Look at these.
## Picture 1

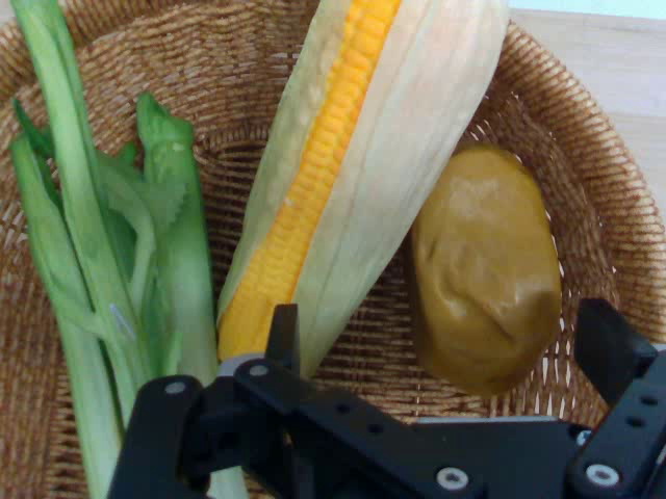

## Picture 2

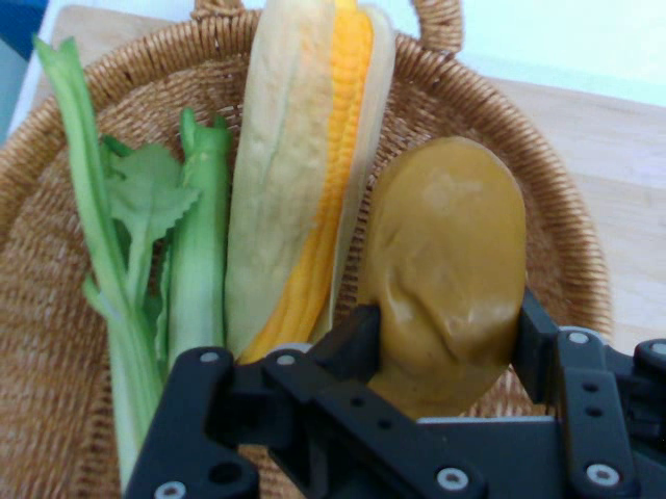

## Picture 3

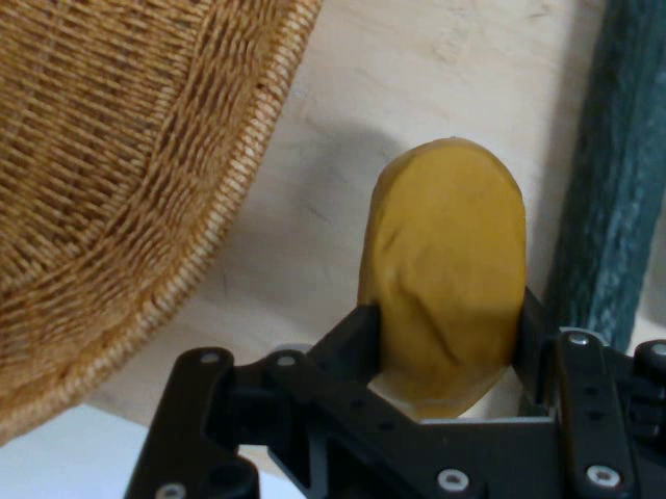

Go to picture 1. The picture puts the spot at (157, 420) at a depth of twelve centimetres.
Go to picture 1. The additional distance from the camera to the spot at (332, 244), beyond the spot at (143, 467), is eight centimetres.
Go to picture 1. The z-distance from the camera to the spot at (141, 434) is eleven centimetres.
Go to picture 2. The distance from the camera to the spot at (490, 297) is seventeen centimetres.
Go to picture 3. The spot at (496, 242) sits eighteen centimetres from the camera.
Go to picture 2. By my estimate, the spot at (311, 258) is twenty-four centimetres from the camera.
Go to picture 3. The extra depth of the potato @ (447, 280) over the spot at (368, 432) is seven centimetres.
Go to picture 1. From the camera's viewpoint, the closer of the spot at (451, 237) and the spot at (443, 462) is the spot at (443, 462).
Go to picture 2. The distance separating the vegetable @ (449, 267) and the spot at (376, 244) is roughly two centimetres.
